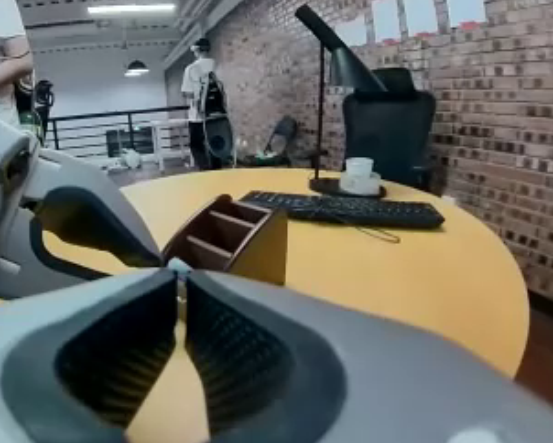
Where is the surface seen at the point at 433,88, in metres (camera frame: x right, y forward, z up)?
(0.964, 1.504, 0.694)

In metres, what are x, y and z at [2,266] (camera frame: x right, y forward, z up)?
(-0.128, 0.097, -0.033)

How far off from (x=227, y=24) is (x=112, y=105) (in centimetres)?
239.2

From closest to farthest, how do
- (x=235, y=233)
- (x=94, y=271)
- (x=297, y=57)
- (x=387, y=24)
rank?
(x=94, y=271) → (x=235, y=233) → (x=387, y=24) → (x=297, y=57)

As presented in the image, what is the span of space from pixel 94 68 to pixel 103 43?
1.573ft

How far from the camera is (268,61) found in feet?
9.273

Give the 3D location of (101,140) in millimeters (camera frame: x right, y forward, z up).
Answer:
(-2849, 3794, 1235)

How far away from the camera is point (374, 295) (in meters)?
0.413

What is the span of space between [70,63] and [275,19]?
3.480 m

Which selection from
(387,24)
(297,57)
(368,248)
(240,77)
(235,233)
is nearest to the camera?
(235,233)

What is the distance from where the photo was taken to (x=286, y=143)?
280.2 cm

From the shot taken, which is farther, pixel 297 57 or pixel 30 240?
pixel 297 57

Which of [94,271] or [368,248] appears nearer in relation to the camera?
[94,271]

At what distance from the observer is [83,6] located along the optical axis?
262.5 cm

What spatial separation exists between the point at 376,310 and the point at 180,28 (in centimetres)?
512.5

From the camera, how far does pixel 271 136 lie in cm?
304.8

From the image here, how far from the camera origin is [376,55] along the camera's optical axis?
67.99 inches

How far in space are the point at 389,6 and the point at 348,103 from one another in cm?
74.9

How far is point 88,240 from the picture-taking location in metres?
0.174

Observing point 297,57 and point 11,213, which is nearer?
point 11,213

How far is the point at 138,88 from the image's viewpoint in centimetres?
389.0

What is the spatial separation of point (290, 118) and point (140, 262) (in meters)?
2.772

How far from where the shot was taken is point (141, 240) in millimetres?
181
